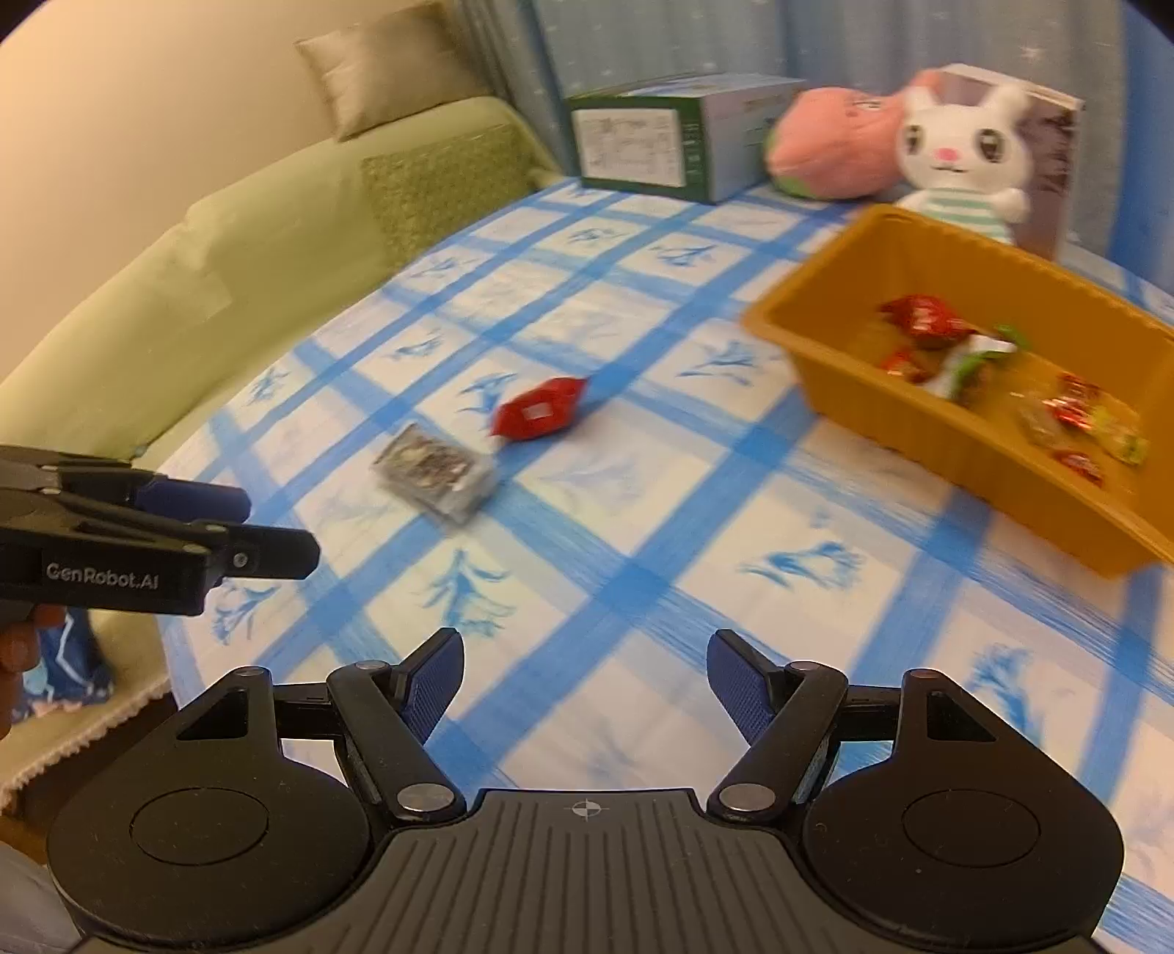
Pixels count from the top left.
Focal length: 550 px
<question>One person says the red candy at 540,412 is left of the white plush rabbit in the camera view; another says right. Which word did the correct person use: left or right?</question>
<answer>Left</answer>
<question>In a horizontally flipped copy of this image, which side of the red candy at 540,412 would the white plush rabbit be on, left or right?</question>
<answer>Left</answer>
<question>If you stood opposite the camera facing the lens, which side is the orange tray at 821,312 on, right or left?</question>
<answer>Left</answer>
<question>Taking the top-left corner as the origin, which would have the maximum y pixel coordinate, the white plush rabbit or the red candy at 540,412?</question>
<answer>The red candy</answer>
